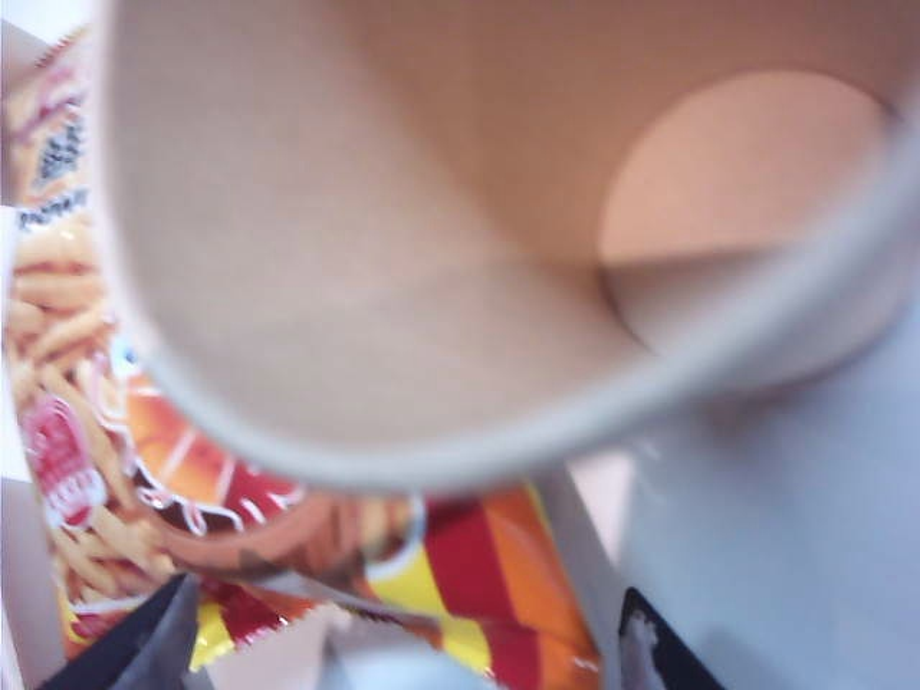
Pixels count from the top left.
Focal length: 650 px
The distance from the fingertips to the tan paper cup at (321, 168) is 6 cm.
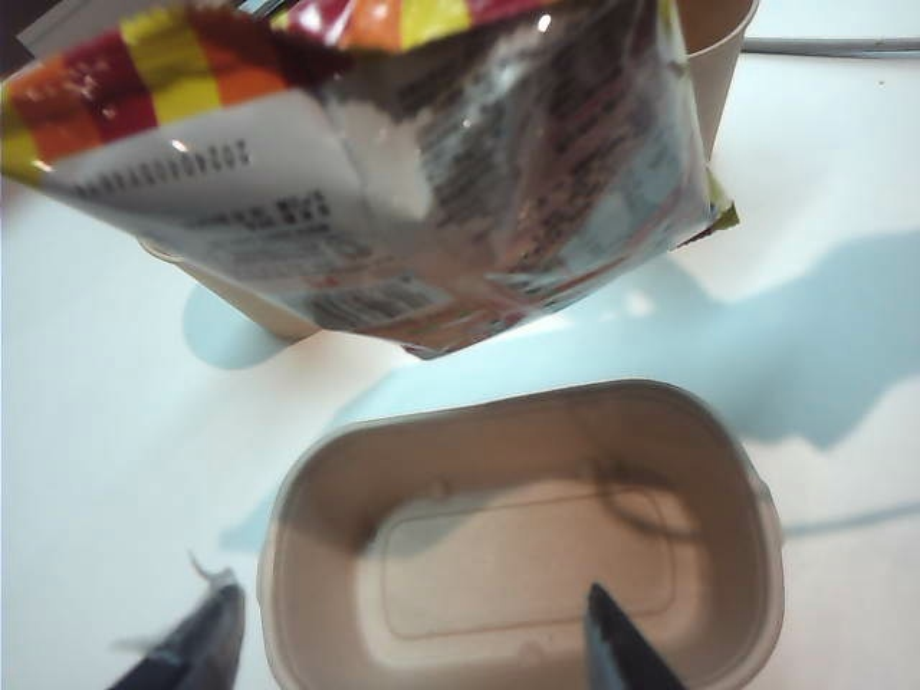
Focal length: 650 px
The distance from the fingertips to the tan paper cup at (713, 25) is 31 cm.
